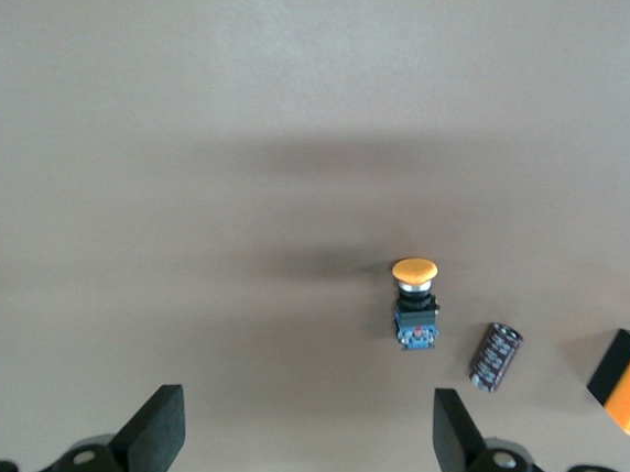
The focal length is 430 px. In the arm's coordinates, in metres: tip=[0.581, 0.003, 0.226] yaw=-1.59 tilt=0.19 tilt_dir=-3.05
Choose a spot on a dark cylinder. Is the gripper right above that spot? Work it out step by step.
Dark cylinder: at (495, 358)
Going straight down, the gripper lands at: (320, 235)
Gap right in the image ≈ 0.161 m
Gap up in the image ≈ -0.118 m
Image right, in the arm's axes = (cos(yaw), sin(yaw)) = (cos(-1.59), sin(-1.59)) = (-0.019, -1.000)
Image up, in the arm's axes = (-sin(yaw), cos(yaw)) = (1.000, -0.019)
Move = gap right × image right + gap up × image up = 0.161 × (-0.019, -1.000) + (-0.118) × (1.000, -0.019) = (-0.121, -0.159) m
New position = tip + move = (0.581, 0.003) + (-0.121, -0.159) = (0.460, -0.156) m
Distance to move = √((-0.121)² + (-0.159)²) = 0.200 m
Lined up (within 0.02 m)? 0.200 ≥ 0.02, so no
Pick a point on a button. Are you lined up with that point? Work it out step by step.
Button: at (415, 302)
Going straight down, the gripper lands at: (320, 235)
Gap right in the image ≈ 0.083 m
Gap up in the image ≈ -0.055 m
Image right, in the arm's axes = (cos(yaw), sin(yaw)) = (cos(-1.59), sin(-1.59)) = (-0.019, -1.000)
Image up, in the arm's axes = (-sin(yaw), cos(yaw)) = (1.000, -0.019)
Move = gap right × image right + gap up × image up = 0.083 × (-0.019, -1.000) + (-0.055) × (1.000, -0.019) = (-0.057, -0.082) m
New position = tip + move = (0.581, 0.003) + (-0.057, -0.082) = (0.524, -0.079) m
Distance to move = √((-0.057)² + (-0.082)²) = 0.100 m
Lined up (within 0.02 m)? 0.100 ≥ 0.02, so no
